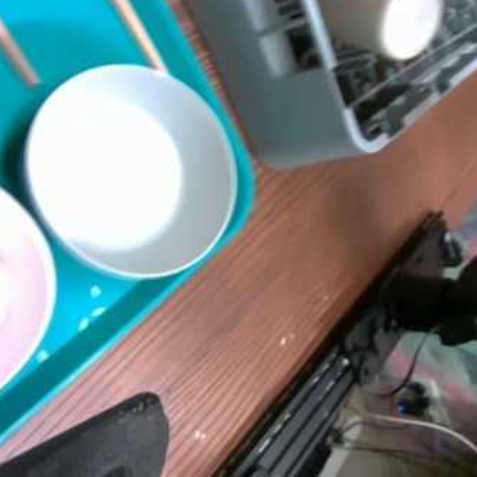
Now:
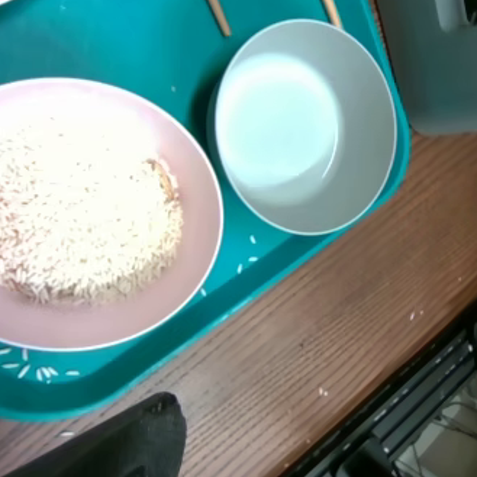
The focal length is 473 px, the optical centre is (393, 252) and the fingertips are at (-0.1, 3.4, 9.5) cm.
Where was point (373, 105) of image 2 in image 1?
[208, 146]
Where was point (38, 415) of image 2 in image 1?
out of view
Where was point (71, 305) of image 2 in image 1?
out of view
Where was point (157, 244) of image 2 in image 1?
out of view
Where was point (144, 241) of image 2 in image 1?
out of view
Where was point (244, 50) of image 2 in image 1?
[54, 98]
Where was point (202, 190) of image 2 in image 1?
[24, 248]
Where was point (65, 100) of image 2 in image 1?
out of view
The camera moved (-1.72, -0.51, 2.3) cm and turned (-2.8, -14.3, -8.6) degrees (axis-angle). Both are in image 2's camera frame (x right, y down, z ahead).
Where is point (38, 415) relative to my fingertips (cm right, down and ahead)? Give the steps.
In image 1: out of view, so can't triangulate
Depth ≈ 23.8 cm
Right of the camera ≈ -18.1 cm
Down from the camera ≈ 8.3 cm
Offset = (right, down, depth) − fingertips = (-18.1, 8.3, 23.8) − (-0.1, 3.4, 9.5) = (-18.0, 4.9, 14.3) cm
Between the fingers? no
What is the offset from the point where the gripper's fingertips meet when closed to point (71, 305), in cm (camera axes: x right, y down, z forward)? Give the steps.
In image 1: out of view, so can't triangulate
Depth ≈ 23.7 cm
Right of the camera ≈ -16.3 cm
Down from the camera ≈ 2.7 cm
Offset = (right, down, depth) − fingertips = (-16.3, 2.7, 23.7) − (-0.1, 3.4, 9.5) = (-16.2, -0.7, 14.2) cm
Between the fingers? no
